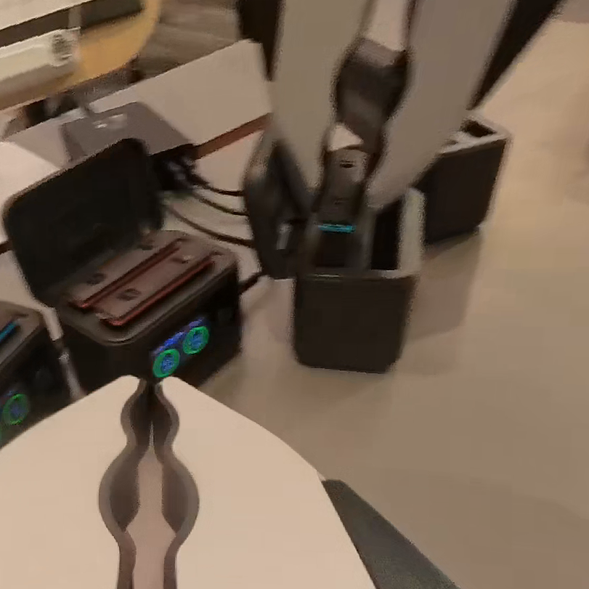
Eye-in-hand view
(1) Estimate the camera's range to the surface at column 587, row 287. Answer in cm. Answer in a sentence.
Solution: The distance between the lens and the surface at column 587, row 287 is 32.1 cm.
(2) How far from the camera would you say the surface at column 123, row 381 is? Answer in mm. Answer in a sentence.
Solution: Relative to the camera, the surface at column 123, row 381 sits at a depth of 115 mm.
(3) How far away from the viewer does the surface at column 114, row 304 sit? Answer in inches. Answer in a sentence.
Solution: In this image, the depth of the surface at column 114, row 304 is roughly 8.6 in.
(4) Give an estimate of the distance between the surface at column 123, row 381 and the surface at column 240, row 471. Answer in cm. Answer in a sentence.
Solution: The surface at column 240, row 471 lies at a distance from the surface at column 123, row 381 of about 3.6 cm.
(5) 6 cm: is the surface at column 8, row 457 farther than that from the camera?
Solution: yes
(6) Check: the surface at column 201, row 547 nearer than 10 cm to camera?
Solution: yes
